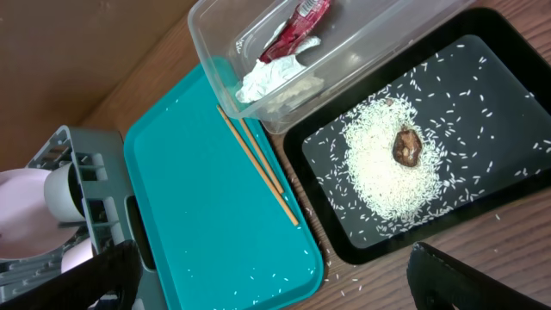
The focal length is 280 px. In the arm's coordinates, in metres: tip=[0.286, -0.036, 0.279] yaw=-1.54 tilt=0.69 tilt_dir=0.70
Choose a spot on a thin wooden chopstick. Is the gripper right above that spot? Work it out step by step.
Thin wooden chopstick: pixel (294, 220)
Going straight down, the gripper lands at: (377, 201)
Error right in the picture ≈ -0.111 m
Error up in the picture ≈ -0.031 m
Picture right, in the arm's axes = (cos(yaw), sin(yaw)) = (cos(-1.54), sin(-1.54)) = (0.031, -1.000)
Picture up, in the arm's axes = (-sin(yaw), cos(yaw)) = (1.000, 0.031)
Move = error right · picture right + error up · picture up = -0.111 · (0.031, -1.000) + (-0.031) · (1.000, 0.031) = (-0.034, 0.110) m
New position = tip + move = (0.286, -0.036) + (-0.034, 0.110) = (0.252, 0.074) m
Distance to move = √((-0.034)² + 0.110²) = 0.115 m
Lined up (within 0.02 m)? 0.115 ≥ 0.02, so no
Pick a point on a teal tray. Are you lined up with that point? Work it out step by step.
Teal tray: pixel (238, 259)
Going straight down, the gripper lands at: (377, 201)
Error right in the picture ≈ -0.207 m
Error up in the picture ≈ -0.100 m
Picture right, in the arm's axes = (cos(yaw), sin(yaw)) = (cos(-1.54), sin(-1.54)) = (0.031, -1.000)
Picture up, in the arm's axes = (-sin(yaw), cos(yaw)) = (1.000, 0.031)
Move = error right · picture right + error up · picture up = -0.207 · (0.031, -1.000) + (-0.100) · (1.000, 0.031) = (-0.106, 0.204) m
New position = tip + move = (0.286, -0.036) + (-0.106, 0.204) = (0.180, 0.168) m
Distance to move = √((-0.106)² + 0.204²) = 0.230 m
Lined up (within 0.02 m)? 0.230 ≥ 0.02, so no
